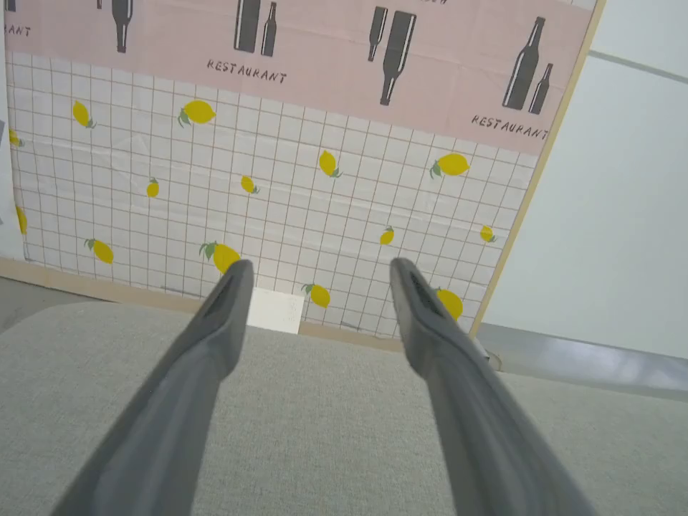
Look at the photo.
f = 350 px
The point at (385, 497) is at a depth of 262 mm.
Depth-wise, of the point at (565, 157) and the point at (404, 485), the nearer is the point at (404, 485).
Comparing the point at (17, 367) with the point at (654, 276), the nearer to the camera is the point at (17, 367).
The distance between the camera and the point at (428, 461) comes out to 301 mm.
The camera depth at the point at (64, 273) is 927 mm.
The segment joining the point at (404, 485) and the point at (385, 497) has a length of 21 mm.
